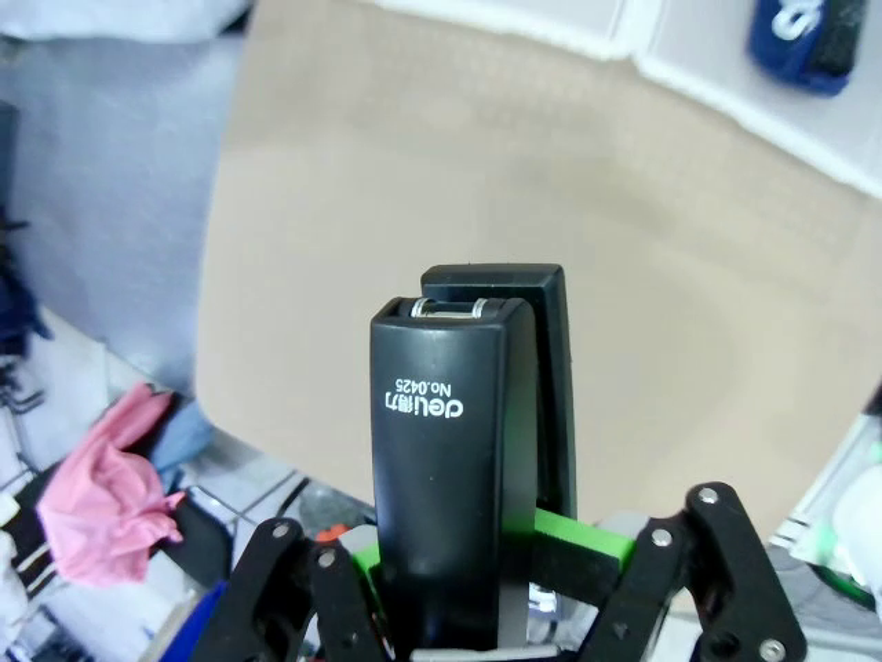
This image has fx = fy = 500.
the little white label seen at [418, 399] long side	1.4 cm
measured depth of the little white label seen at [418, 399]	9.0 cm
